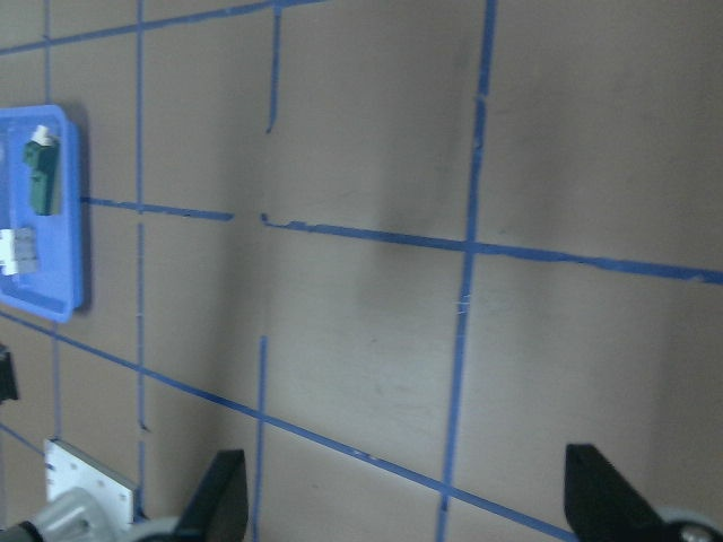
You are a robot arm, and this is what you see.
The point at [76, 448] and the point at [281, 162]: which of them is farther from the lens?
the point at [76, 448]

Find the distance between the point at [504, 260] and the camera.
464 mm

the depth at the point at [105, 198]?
778 mm

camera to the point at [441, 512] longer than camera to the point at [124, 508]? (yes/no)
no

